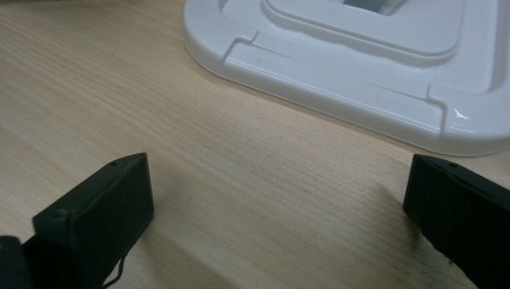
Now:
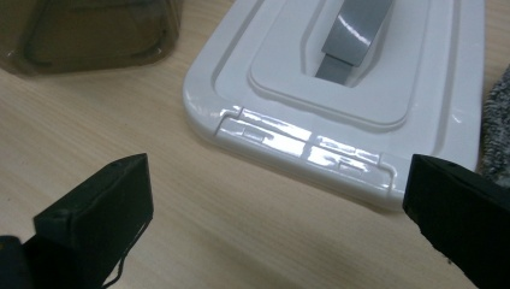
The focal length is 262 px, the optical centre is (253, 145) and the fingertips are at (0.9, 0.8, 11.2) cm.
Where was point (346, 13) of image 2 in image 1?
out of view
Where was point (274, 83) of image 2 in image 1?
[296, 9]
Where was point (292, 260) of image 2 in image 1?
[321, 210]
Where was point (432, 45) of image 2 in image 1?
out of view
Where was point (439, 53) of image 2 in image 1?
out of view
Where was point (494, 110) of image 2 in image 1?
out of view
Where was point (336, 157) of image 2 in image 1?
[372, 90]
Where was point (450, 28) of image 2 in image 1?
out of view
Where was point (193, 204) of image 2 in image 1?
[194, 142]
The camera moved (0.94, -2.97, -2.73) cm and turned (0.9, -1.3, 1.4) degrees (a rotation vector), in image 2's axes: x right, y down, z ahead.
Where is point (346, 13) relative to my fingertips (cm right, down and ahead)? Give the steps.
In image 1: out of view, so can't triangulate
Estimated depth ≈ 14.7 cm
Right of the camera = (x − centre x) × depth ÷ focal length = (346 − 253) × 14.7 ÷ 262 = 5.2 cm
Down from the camera = (y − centre y) × depth ÷ focal length = (13 − 145) × 14.7 ÷ 262 = -7.4 cm
Offset = (right, down, depth) − fingertips = (5.2, -7.4, 14.7) − (0.9, 0.8, 11.2) = (4.3, -8.2, 3.5) cm
Between the fingers? no
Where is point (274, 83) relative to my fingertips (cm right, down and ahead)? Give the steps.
In image 1: (296, 9)
Lens distortion: small
Corrected for the turn = (296, 9) rotated by (-0.9, 1.3, -1.4) degrees = (298, 13)
Disparity in y = 13 − 83 = -70 px
Pixels from centre = 13 − 145 = -132 px
Depth = (focal length × move down − pixels from centre × move ahead) ÷ disparity = (262 × (-2.97) − (-132) × (-2.73)) ÷ (-70) = (-778.14 − 360.36) ÷ (-70) = -1138.5 ÷ (-70) = 16.3 cm
Right of the camera = (x − centre x) × depth ÷ focal length = (274 − 253) × 16.3 ÷ 262 = 1.3 cm
Down from the camera = (y − centre y) × depth ÷ focal length = (83 − 145) × 16.3 ÷ 262 = -3.9 cm
Offset = (right, down, depth) − fingertips = (1.3, -3.9, 16.3) − (0.9, 0.8, 11.2) = (0.4, -4.7, 5.1) cm
Between the fingers? no
